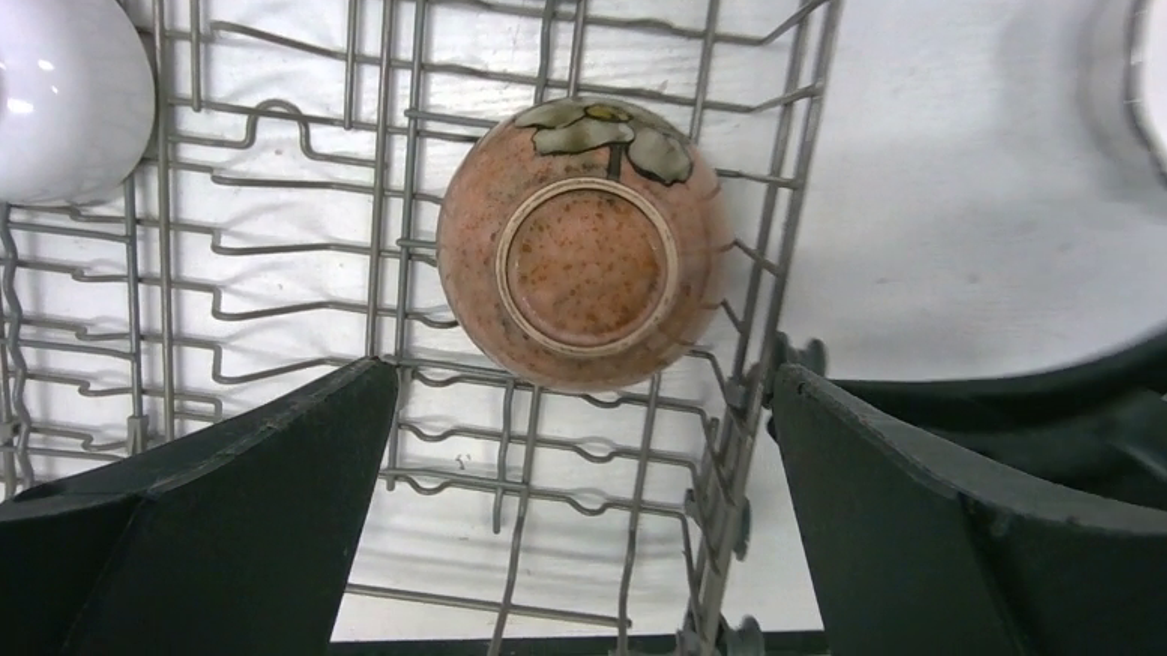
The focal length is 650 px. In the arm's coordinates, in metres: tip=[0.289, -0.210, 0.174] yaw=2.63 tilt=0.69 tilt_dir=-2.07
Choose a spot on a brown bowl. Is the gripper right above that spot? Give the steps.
Brown bowl: pixel (581, 216)
Spot straight below the gripper: (593, 300)
Gap right in the image ~ -0.004 m
Gap up in the image ~ 0.030 m
Image right, in the arm's axes = (cos(yaw), sin(yaw)) = (cos(2.63), sin(2.63)) = (-0.872, 0.490)
Image up, in the arm's axes = (-sin(yaw), cos(yaw)) = (-0.490, -0.872)
Move = gap right * image right + gap up * image up = -0.004 * (-0.872, 0.490) + 0.030 * (-0.490, -0.872) = (-0.011, -0.028) m
Goal = tip + move = (0.289, -0.210) + (-0.011, -0.028) = (0.278, -0.238) m
Distance to move = sqrt((-0.011)**2 + (-0.028)**2) = 0.030 m
Lined up (within 0.02 m)? 0.030 >= 0.02, so no
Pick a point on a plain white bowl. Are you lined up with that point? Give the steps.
Plain white bowl: pixel (60, 69)
Spot straight below the gripper: (593, 300)
Gap right in the image ~ -0.210 m
Gap up in the image ~ 0.085 m
Image right, in the arm's axes = (cos(yaw), sin(yaw)) = (cos(2.63), sin(2.63)) = (-0.872, 0.490)
Image up, in the arm's axes = (-sin(yaw), cos(yaw)) = (-0.490, -0.872)
Move = gap right * image right + gap up * image up = -0.210 * (-0.872, 0.490) + 0.085 * (-0.490, -0.872) = (0.141, -0.177) m
Goal = tip + move = (0.289, -0.210) + (0.141, -0.177) = (0.430, -0.387) m
Distance to move = sqrt(0.141**2 + (-0.177)**2) = 0.226 m
Lined up (within 0.02 m)? 0.226 >= 0.02, so no
